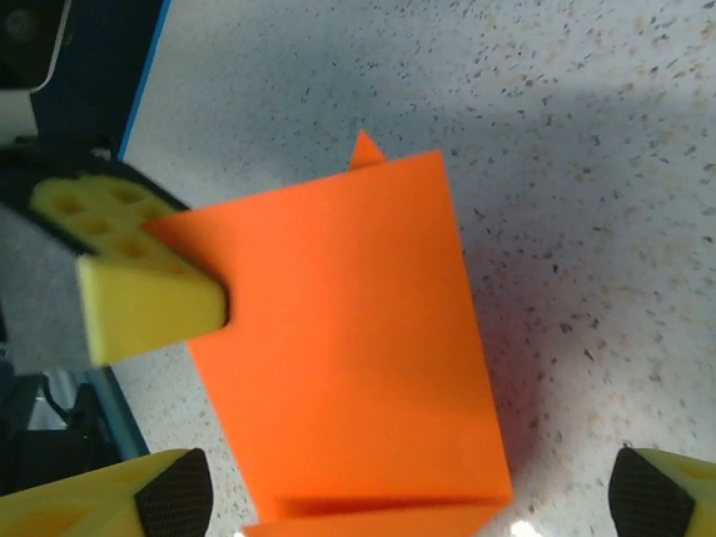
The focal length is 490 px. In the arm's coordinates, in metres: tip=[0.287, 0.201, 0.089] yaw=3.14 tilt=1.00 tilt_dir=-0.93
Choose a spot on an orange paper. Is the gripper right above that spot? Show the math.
Orange paper: pixel (343, 373)
Spot straight below the gripper: (592, 456)
Gap right in the image ~ -0.047 m
Gap up in the image ~ 0.025 m
Image right, in the arm's axes = (cos(yaw), sin(yaw)) = (cos(3.14), sin(3.14)) = (-1.000, 0.002)
Image up, in the arm's axes = (-sin(yaw), cos(yaw)) = (-0.002, -1.000)
Move = gap right * image right + gap up * image up = -0.047 * (-1.000, 0.002) + 0.025 * (-0.002, -1.000) = (0.047, -0.025) m
New position = tip + move = (0.287, 0.201) + (0.047, -0.025) = (0.334, 0.176) m
Length of the move = sqrt(0.047**2 + (-0.025)**2) = 0.053 m
Lined up (within 0.02 m)? 0.053 >= 0.02, so no
